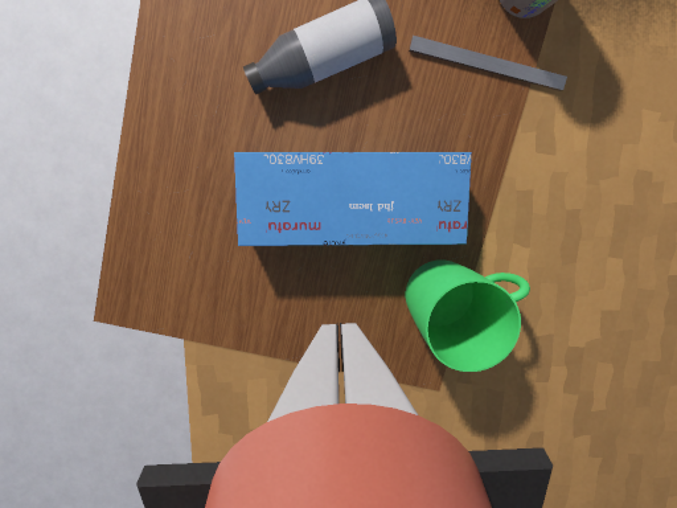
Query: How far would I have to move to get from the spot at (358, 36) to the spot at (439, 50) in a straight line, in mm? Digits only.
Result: 105
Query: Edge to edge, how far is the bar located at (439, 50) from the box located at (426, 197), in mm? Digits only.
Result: 99
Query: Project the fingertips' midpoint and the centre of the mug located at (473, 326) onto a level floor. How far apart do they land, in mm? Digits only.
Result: 164
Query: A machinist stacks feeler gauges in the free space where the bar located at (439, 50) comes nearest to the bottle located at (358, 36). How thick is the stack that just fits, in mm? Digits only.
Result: 22
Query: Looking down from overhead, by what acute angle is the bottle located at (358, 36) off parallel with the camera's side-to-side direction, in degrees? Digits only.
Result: 23
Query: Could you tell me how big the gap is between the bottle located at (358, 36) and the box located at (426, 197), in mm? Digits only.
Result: 61
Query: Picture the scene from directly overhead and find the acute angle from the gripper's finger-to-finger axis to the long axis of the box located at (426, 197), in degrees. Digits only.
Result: 2
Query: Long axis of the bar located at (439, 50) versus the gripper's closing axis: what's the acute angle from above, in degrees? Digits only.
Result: 15
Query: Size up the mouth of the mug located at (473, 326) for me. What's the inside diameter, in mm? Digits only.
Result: 90
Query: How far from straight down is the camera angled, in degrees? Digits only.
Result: 11
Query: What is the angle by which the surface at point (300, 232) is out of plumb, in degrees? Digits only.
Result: 90
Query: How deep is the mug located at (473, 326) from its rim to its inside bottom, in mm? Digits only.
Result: 116
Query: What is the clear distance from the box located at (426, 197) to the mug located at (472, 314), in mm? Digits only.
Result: 27
